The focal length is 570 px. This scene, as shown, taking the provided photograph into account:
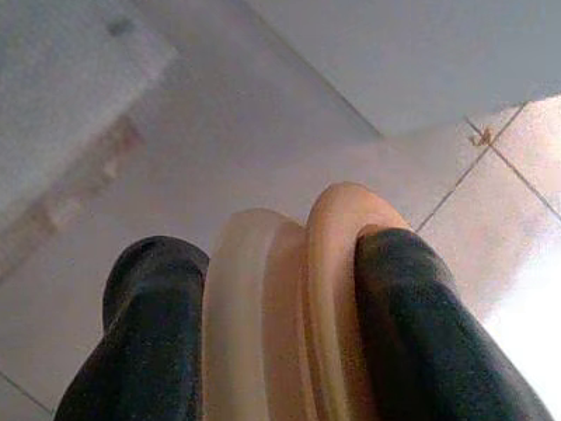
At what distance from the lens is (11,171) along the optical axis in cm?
58.9

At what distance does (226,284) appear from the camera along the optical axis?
7.3 cm

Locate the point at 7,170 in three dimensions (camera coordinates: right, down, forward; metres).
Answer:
(-0.292, -0.043, 0.588)

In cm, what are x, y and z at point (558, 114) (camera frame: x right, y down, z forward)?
(35.4, -12.1, 75.8)

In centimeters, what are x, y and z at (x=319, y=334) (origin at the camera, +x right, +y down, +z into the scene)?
(0.5, 1.5, 6.8)

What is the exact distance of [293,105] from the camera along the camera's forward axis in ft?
2.178

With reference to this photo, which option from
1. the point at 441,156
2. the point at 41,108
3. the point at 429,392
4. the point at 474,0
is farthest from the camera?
the point at 441,156

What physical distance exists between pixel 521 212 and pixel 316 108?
0.986 feet

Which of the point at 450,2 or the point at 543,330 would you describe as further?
the point at 543,330

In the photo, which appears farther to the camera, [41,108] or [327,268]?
[41,108]

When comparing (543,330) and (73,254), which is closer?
(73,254)

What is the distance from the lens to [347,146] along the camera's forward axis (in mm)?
685

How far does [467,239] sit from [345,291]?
0.692m

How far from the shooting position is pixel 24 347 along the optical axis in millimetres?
603

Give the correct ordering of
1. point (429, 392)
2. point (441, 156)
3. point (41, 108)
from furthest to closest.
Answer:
point (441, 156)
point (41, 108)
point (429, 392)

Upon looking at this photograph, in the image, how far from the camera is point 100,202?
0.612 meters

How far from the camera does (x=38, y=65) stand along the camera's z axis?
0.591 m

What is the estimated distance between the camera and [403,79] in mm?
546

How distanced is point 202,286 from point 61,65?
1.942 ft

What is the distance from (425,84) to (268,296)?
1.604ft

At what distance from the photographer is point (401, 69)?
53.3 cm

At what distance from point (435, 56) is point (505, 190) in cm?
32.4
